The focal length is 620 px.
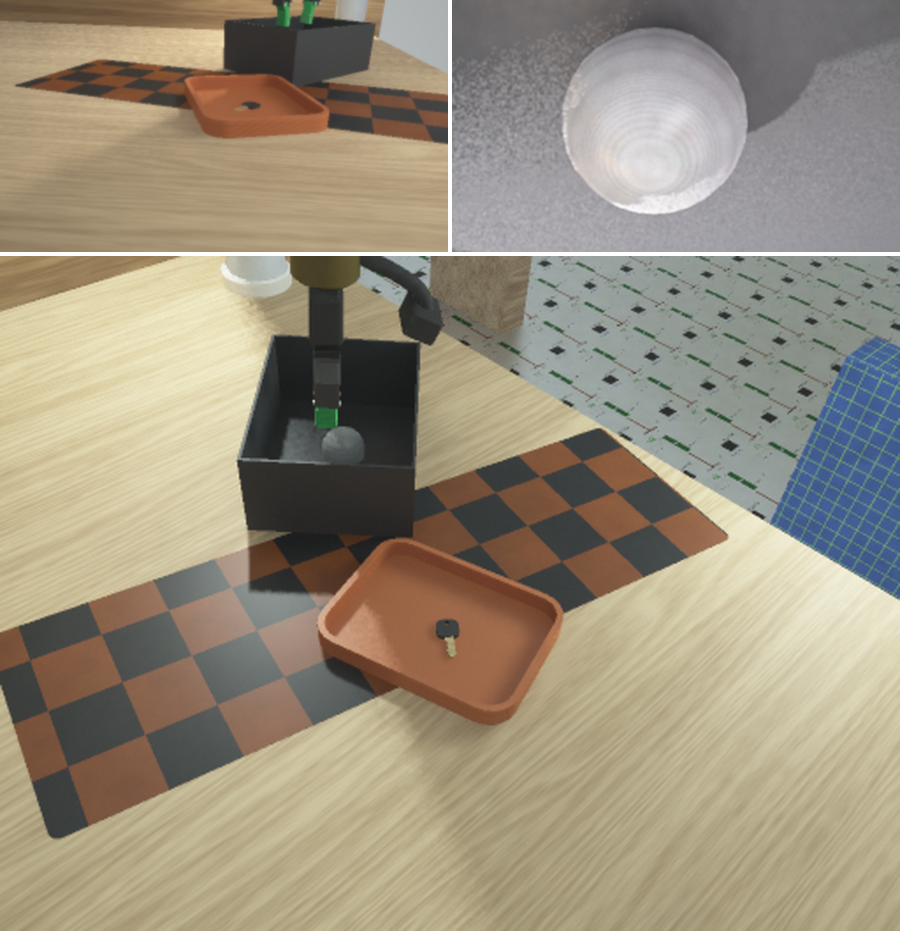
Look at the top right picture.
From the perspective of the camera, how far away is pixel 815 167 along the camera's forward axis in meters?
0.176

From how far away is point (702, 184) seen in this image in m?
0.134

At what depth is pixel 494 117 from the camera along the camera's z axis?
0.171m

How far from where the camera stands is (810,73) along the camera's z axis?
0.163 m

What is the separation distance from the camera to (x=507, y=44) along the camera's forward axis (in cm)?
16.1

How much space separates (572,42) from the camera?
16.0 centimetres
